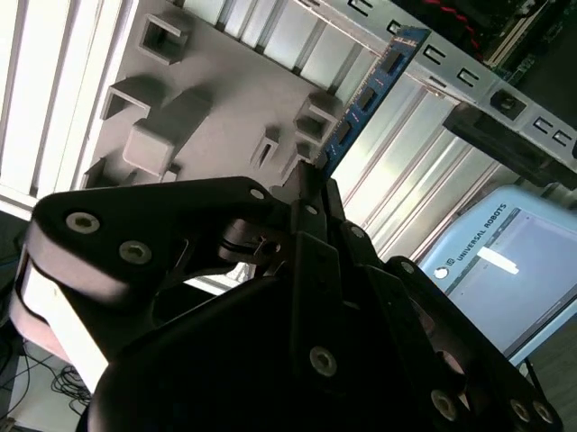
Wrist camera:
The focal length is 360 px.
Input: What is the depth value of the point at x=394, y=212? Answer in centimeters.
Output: 41.5 cm
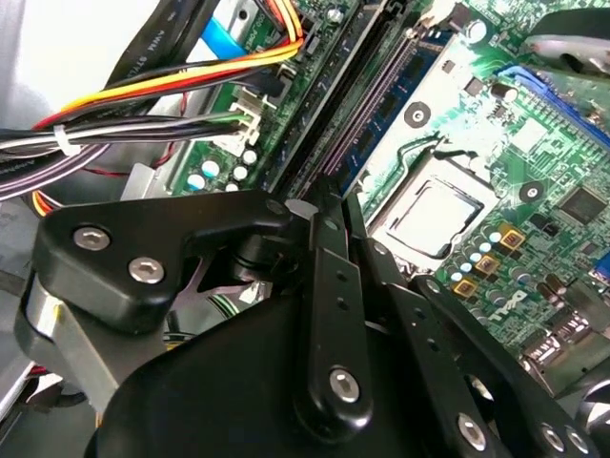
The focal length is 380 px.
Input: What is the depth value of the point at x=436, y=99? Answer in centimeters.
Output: 16.5 cm
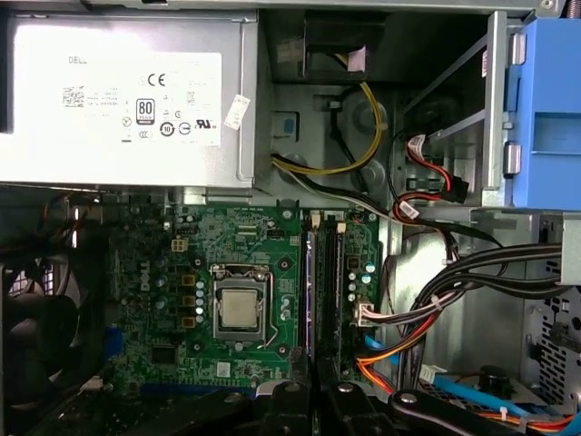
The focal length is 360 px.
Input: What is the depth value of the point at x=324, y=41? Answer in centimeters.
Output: 16.6 cm
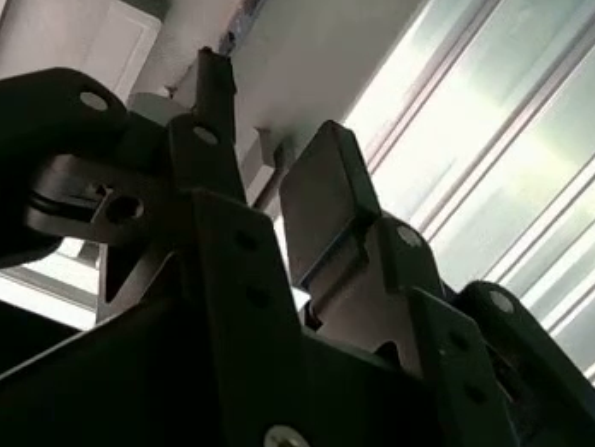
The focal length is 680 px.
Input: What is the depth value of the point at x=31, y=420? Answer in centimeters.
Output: 6.2 cm
